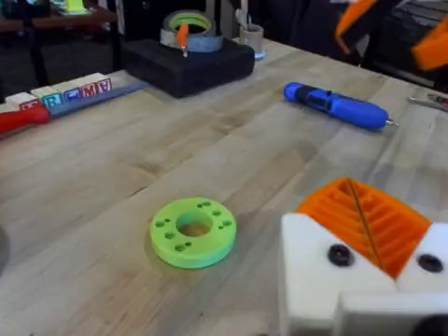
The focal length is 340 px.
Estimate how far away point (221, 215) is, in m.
0.374
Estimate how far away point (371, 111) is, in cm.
60.8
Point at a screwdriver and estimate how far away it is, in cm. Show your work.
Position in the image: (338, 105)
Endpoints: (285, 85), (387, 123)
Size in pixels = sqrt((387 - 285)**2 + (123 - 85)**2) = 109 px
Actual size ~ 20.8 cm
Depth = focal length * actual size / size in pixels = 340 * 20.8 / 109 = 64.9 cm
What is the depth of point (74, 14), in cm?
133.0
